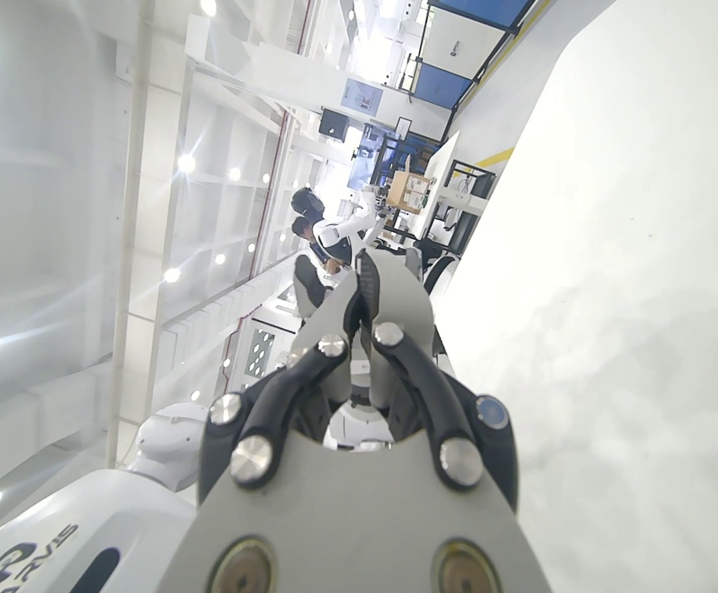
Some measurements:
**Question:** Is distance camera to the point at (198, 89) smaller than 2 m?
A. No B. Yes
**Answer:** A

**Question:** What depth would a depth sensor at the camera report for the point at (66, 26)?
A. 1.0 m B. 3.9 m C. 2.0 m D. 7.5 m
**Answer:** C

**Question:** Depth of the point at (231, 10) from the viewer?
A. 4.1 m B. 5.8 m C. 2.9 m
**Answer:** C

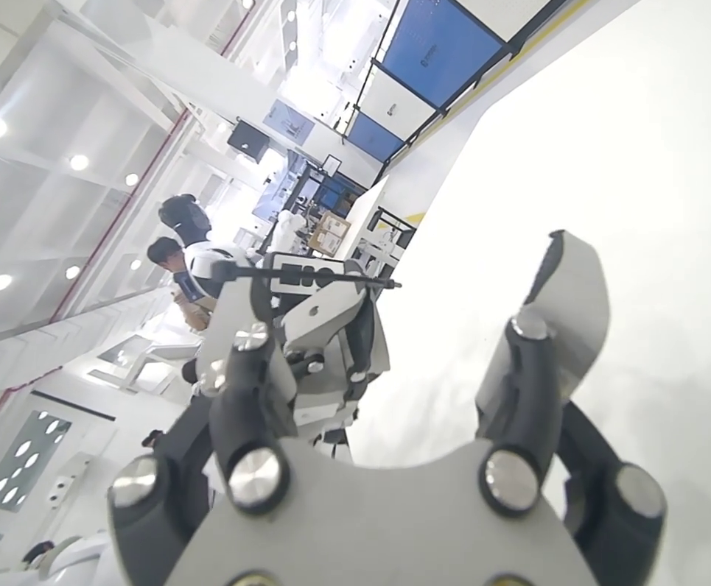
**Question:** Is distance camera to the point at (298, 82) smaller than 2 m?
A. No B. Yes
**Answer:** A

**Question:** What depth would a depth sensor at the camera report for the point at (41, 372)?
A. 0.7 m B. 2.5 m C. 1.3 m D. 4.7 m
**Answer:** D

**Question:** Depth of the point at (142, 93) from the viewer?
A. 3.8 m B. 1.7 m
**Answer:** A

